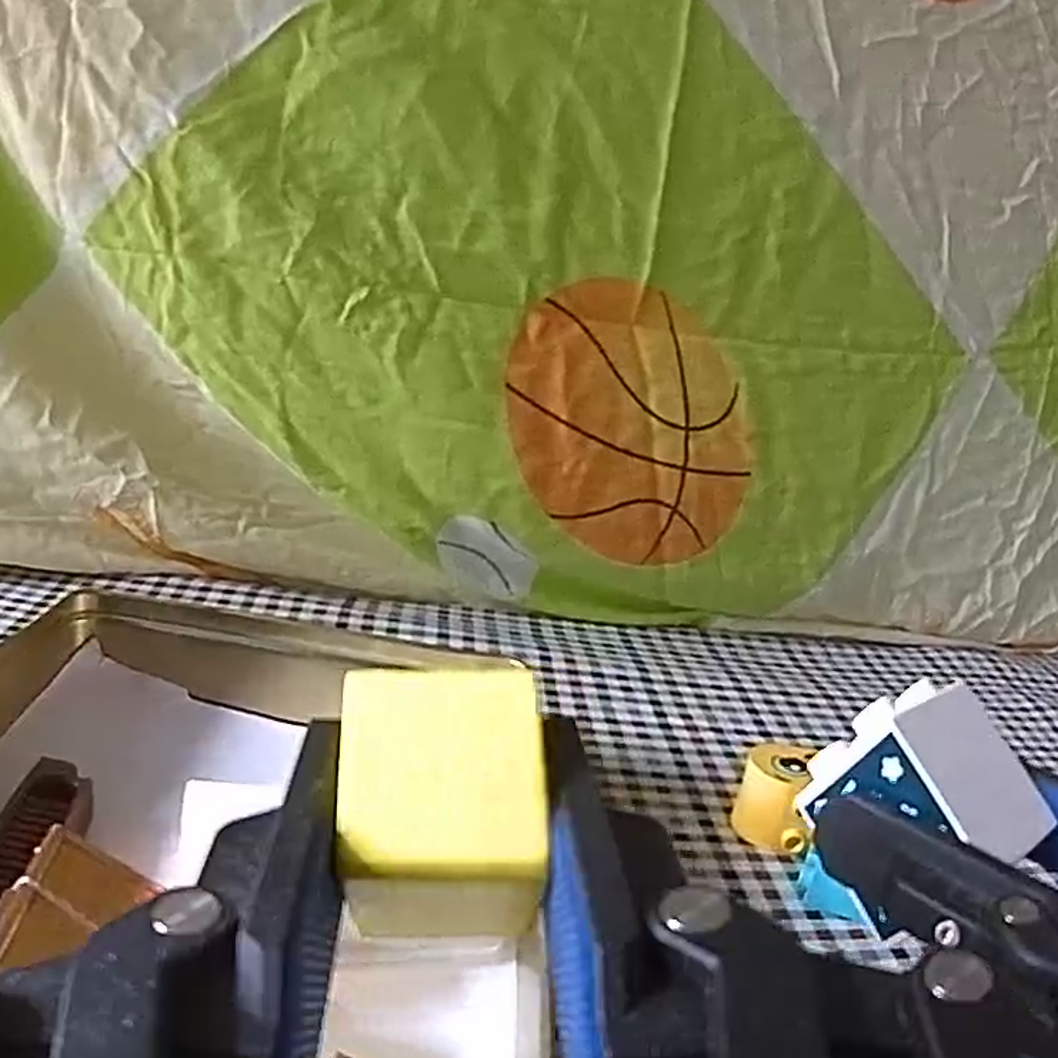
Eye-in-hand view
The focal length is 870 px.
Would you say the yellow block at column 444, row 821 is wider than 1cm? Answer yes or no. yes
